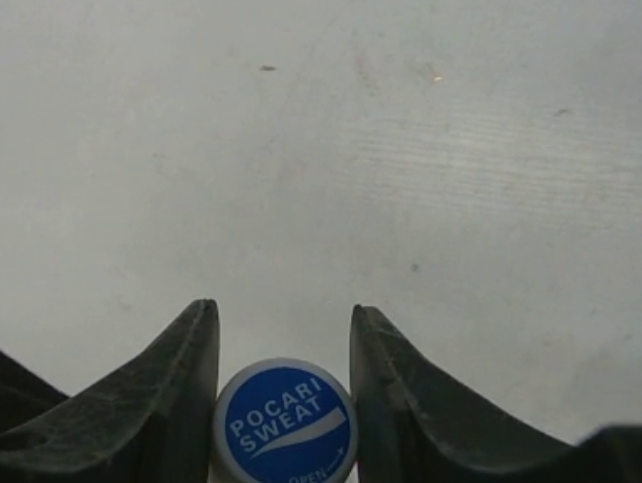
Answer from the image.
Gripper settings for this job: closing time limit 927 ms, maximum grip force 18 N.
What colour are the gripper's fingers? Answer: The gripper's fingers are black.
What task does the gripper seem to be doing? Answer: Grasping a bottle
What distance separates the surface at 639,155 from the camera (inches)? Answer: 14.9
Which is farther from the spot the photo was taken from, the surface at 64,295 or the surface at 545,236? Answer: surface at 64,295
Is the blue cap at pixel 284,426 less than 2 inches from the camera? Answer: No.
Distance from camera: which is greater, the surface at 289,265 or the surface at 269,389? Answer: surface at 289,265
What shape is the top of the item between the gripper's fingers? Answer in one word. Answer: Round
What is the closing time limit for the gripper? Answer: 927 ms
